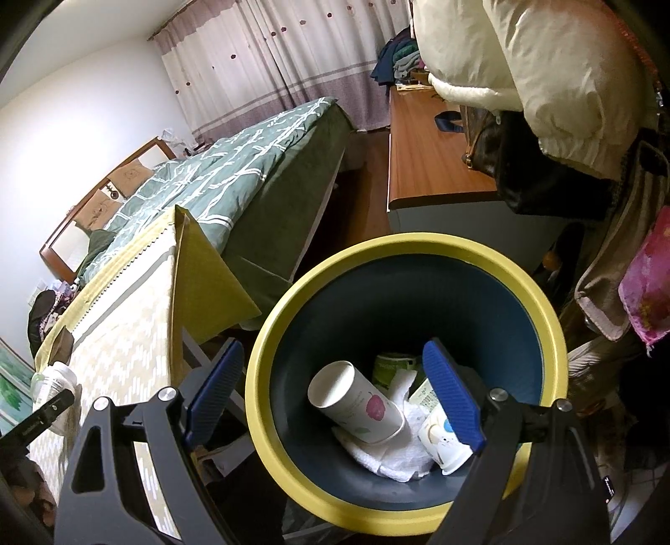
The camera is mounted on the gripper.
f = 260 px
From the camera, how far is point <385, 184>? 168.4cm
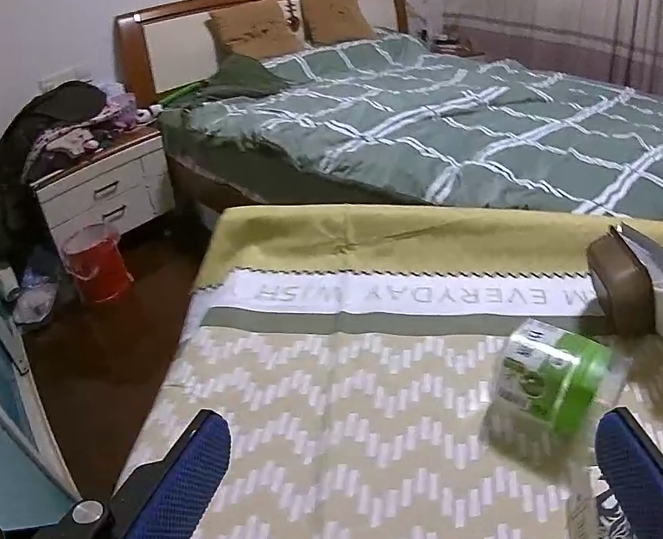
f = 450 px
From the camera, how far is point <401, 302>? 33.7cm
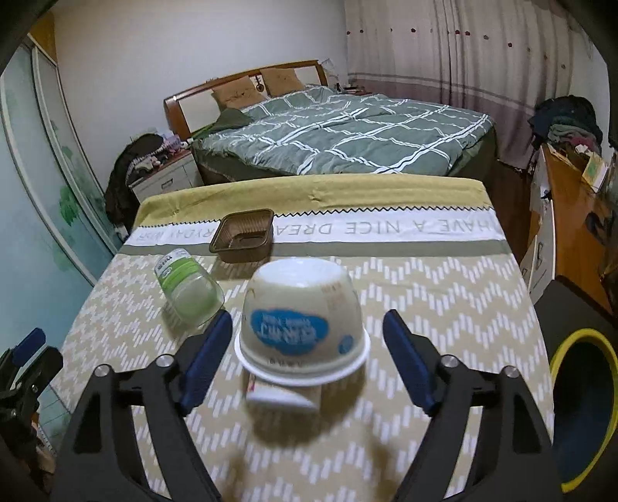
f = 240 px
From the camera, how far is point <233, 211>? 34.0cm
